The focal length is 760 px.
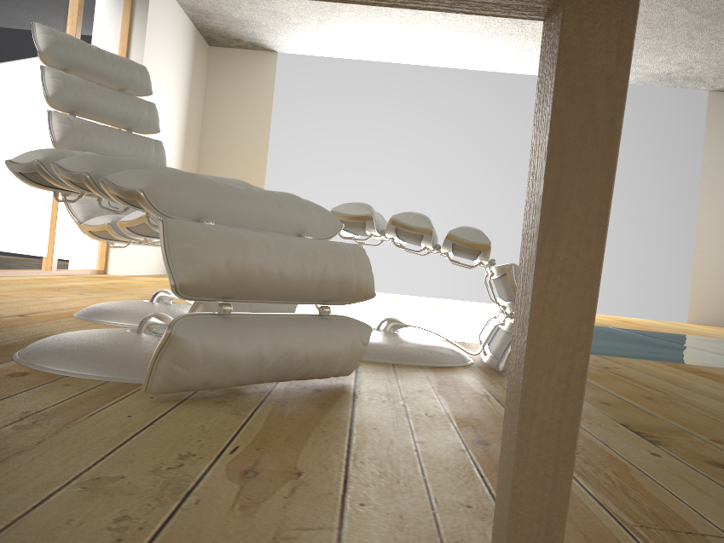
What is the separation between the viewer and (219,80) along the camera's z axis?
26.3 feet

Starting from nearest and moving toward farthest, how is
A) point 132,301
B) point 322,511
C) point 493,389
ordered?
point 322,511 → point 493,389 → point 132,301

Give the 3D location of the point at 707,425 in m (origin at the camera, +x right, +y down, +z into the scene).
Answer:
(0.70, 0.31, 1.55)

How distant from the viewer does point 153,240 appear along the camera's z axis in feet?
8.01

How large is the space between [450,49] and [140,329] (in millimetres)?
6297

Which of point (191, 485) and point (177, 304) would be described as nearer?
point (191, 485)

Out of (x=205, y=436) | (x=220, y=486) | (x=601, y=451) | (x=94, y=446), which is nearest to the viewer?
(x=220, y=486)

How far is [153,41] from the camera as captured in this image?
6.10m

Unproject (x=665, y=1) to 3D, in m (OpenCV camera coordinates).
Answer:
(2.27, -2.02, 5.64)

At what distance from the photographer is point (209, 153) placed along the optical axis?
8.02 m

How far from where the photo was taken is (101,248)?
19.1 ft

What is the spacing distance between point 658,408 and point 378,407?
0.72 m

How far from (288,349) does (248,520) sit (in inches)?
26.8

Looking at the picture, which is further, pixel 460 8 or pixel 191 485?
pixel 191 485

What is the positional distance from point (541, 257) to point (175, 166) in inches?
280

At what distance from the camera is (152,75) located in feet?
20.3

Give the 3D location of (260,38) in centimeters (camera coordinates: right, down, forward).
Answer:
(-103, -235, 757)

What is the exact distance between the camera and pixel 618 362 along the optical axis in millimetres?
2739

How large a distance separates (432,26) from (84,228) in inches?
198

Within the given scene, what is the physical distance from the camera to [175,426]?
1.08 metres

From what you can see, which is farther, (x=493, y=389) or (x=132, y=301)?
(x=132, y=301)

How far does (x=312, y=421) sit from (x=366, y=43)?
6662mm

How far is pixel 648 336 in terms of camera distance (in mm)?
4685
